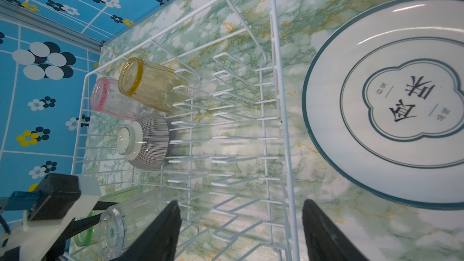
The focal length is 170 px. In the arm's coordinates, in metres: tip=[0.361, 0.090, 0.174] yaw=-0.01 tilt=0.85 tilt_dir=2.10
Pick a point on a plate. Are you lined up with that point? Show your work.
Plate: pixel (407, 94)
Where the gripper would land, going straight down: (299, 176)
Offset right in the image ≈ 0.113 m
Offset up in the image ≈ 0.080 m
Image right, in the arm's axes = (cos(yaw), sin(yaw)) = (cos(-0.01), sin(-0.01)) = (1.000, -0.010)
Image up, in the arm's axes = (-sin(yaw), cos(yaw)) = (0.010, 1.000)
Move = offset right × image right + offset up × image up = 0.113 × (1.000, -0.010) + 0.080 × (0.010, 1.000) = (0.114, 0.079) m
Target = tip + move = (0.361, 0.090) + (0.114, 0.079) = (0.475, 0.169) m
Distance to move = √(0.114² + 0.079²) = 0.139 m
Lined up (within 0.02 m)? 0.139 ≥ 0.02, so no
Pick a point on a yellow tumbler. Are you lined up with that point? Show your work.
Yellow tumbler: pixel (151, 86)
Where the gripper would land, going straight down: (299, 176)
Offset right in the image ≈ -0.212 m
Offset up in the image ≈ 0.132 m
Image right, in the arm's axes = (cos(yaw), sin(yaw)) = (cos(-0.01), sin(-0.01)) = (1.000, -0.010)
Image up, in the arm's axes = (-sin(yaw), cos(yaw)) = (0.010, 1.000)
Move = offset right × image right + offset up × image up = -0.212 × (1.000, -0.010) + 0.132 × (0.010, 1.000) = (-0.211, 0.134) m
Target = tip + move = (0.361, 0.090) + (-0.211, 0.134) = (0.150, 0.224) m
Distance to move = √((-0.211)² + 0.134²) = 0.250 m
Lined up (within 0.02 m)? 0.250 ≥ 0.02, so no
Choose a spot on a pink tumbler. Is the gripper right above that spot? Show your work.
Pink tumbler: pixel (107, 99)
Where the gripper would land, going straight down: (299, 176)
Offset right in the image ≈ -0.333 m
Offset up in the image ≈ 0.126 m
Image right, in the arm's axes = (cos(yaw), sin(yaw)) = (cos(-0.01), sin(-0.01)) = (1.000, -0.010)
Image up, in the arm's axes = (-sin(yaw), cos(yaw)) = (0.010, 1.000)
Move = offset right × image right + offset up × image up = -0.333 × (1.000, -0.010) + 0.126 × (0.010, 1.000) = (-0.332, 0.129) m
Target = tip + move = (0.361, 0.090) + (-0.332, 0.129) = (0.029, 0.219) m
Distance to move = √((-0.332)² + 0.129²) = 0.356 m
Lined up (within 0.02 m)? 0.356 ≥ 0.02, so no
